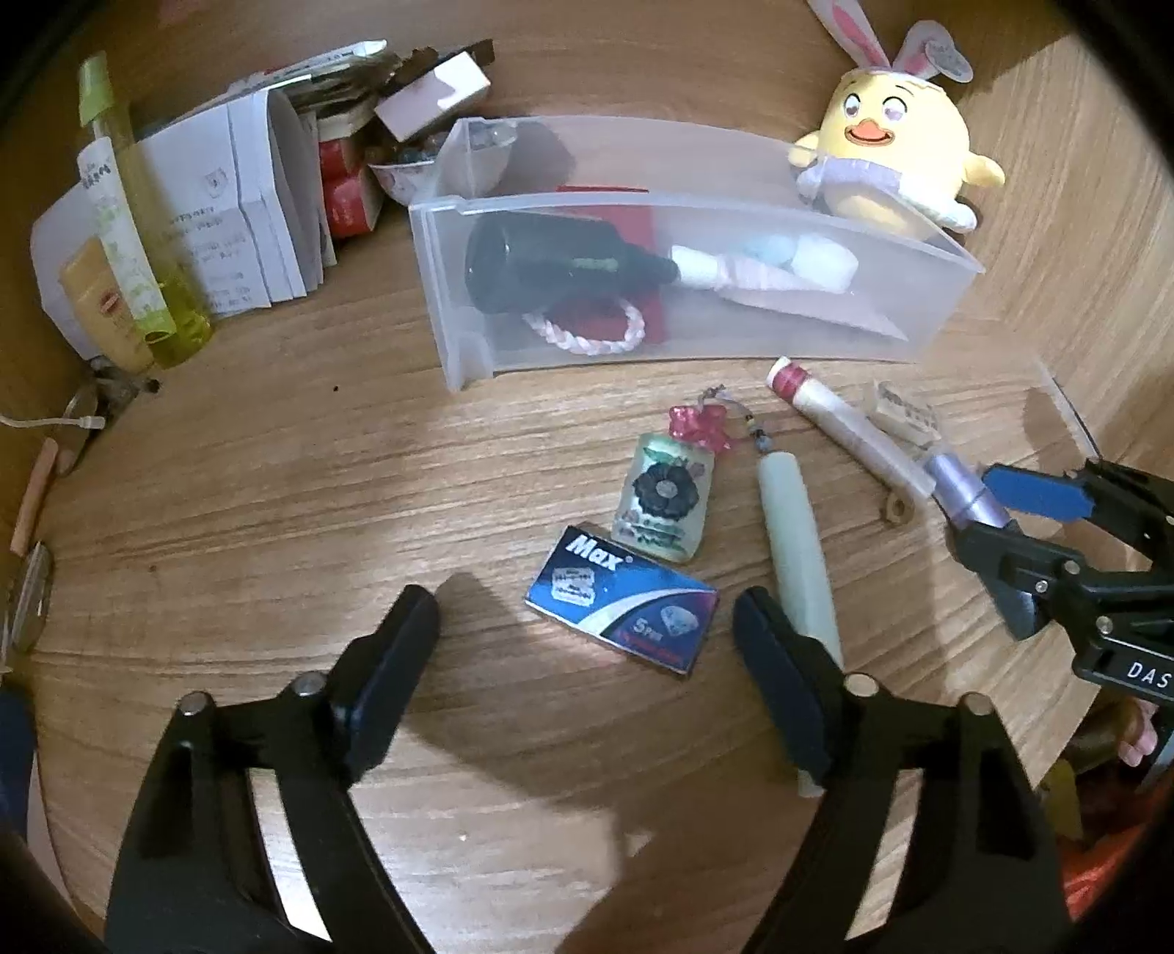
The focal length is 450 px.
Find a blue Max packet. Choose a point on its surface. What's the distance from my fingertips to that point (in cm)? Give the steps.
Where the fingertips would meet: pixel (585, 592), depth ≈ 13.1 cm
Blue Max packet: pixel (623, 606), depth ≈ 11.6 cm
Forward = object depth - fingertip depth = 11.6 - 13.1 = -1.5 cm
Right of the fingertips ≈ 1.0 cm
Down from the fingertips ≈ 0.0 cm
Straight-line distance = √(forward² + right² + down²) = √((-1.5)² + 1.0² + 0.0²) = 1.8 cm
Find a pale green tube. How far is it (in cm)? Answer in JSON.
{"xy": [797, 558], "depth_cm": 11.8}
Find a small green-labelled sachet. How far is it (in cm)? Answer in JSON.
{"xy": [664, 500], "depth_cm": 13.1}
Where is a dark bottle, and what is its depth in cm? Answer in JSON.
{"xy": [543, 260], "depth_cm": 13.3}
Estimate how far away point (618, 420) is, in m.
0.17
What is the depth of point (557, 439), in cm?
15.9
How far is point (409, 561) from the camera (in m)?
0.13
